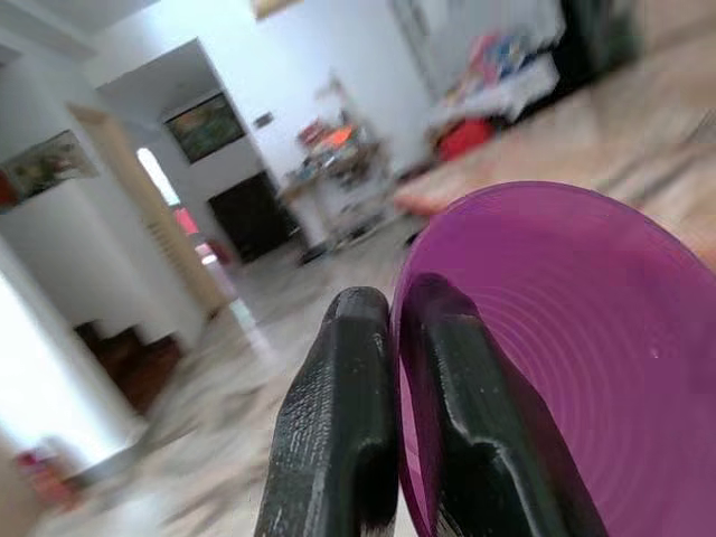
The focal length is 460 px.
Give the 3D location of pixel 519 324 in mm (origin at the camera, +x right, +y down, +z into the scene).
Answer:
(46, 17, 134)

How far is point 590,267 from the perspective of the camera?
12.1cm

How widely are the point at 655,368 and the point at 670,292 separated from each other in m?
0.021

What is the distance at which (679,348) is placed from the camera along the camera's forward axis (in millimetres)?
120

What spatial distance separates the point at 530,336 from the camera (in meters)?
0.133

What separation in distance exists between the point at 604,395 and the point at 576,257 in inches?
1.48

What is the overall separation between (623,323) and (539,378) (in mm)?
27

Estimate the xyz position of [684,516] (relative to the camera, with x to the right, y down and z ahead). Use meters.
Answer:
(0.075, 0.058, 0.106)

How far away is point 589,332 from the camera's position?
0.405 feet

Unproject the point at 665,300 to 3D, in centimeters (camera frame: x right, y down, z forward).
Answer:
(8.1, 0.9, 12.1)

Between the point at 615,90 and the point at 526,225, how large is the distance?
2.858ft

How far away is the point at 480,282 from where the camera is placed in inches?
5.10

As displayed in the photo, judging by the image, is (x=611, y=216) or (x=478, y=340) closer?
(x=478, y=340)

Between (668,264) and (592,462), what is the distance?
5.5 cm

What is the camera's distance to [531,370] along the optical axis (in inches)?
5.19

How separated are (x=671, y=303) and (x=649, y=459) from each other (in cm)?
4.0

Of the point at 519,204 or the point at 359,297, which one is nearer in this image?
the point at 359,297

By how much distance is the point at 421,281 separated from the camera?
0.090m

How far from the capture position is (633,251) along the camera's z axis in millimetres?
118

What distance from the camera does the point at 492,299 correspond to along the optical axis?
133 millimetres

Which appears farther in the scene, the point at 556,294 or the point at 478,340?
the point at 556,294
